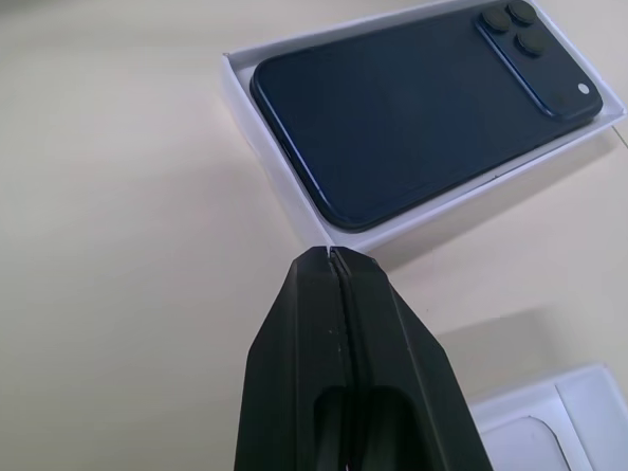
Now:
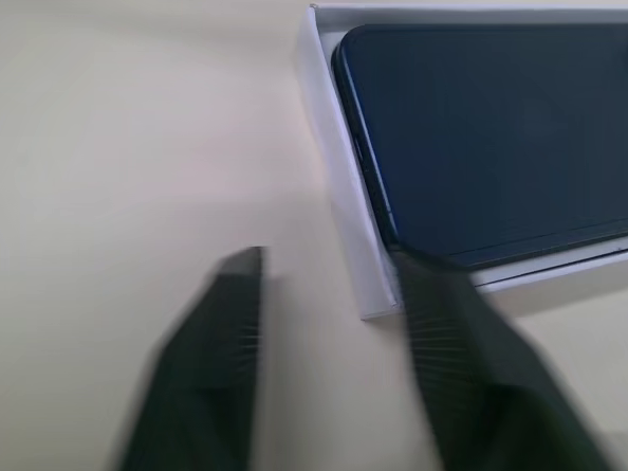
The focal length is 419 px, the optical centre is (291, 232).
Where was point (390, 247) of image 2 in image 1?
[328, 214]
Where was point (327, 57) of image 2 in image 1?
[245, 88]
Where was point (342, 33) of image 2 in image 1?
[253, 67]
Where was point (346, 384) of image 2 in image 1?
hidden
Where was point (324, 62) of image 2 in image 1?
[245, 93]
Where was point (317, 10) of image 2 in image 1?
[229, 56]
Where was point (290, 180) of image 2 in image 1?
[243, 186]
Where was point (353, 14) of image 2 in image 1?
[257, 51]
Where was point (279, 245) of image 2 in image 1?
[248, 236]
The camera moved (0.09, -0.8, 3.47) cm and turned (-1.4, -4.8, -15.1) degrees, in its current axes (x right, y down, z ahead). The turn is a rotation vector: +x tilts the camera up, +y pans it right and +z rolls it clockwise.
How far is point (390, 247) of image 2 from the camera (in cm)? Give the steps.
Same point in image 1: (328, 214)
Lens distortion: small
Without the rotation = (328, 214) rotated by (1.4, 4.8, 15.1) degrees = (368, 219)
Shift in y = 219 - 247 = -28 px
Pixels from centre = 219 - 232 = -13 px
Depth = (focal length * move down - pixels from centre * move ahead) / shift = (419 * (-0.8) - (-13) * 3.47) / (-28) = (-335.2 - (-45.11)) / (-28) = -290.09 / (-28) = 10.4 cm
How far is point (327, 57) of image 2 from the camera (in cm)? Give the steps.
Same point in image 1: (245, 88)
Lens distortion: small
Without the rotation = (245, 88) rotated by (1.4, 4.8, 15.1) degrees = (320, 74)
Shift in y = 74 - 57 = 17 px
Pixels from centre = 74 - 232 = -158 px
Depth = (focal length * move down - pixels from centre * move ahead) / shift = (419 * (-0.8) - (-158) * 3.47) / 17 = (-335.2 - (-548.26)) / 17 = 213.06 / 17 = 12.5 cm
